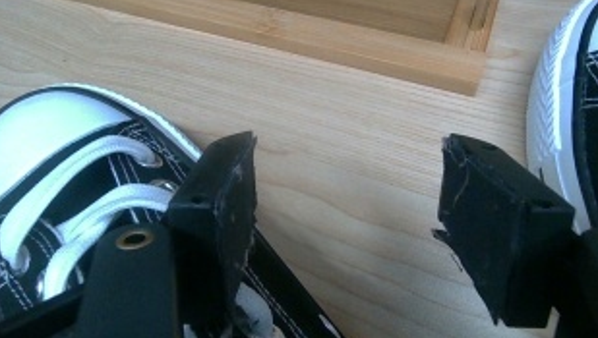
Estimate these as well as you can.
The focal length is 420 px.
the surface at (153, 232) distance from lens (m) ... 0.07
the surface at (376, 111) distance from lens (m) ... 0.20
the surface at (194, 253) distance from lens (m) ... 0.07
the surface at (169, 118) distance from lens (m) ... 0.21
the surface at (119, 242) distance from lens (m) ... 0.07
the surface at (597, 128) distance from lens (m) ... 0.14
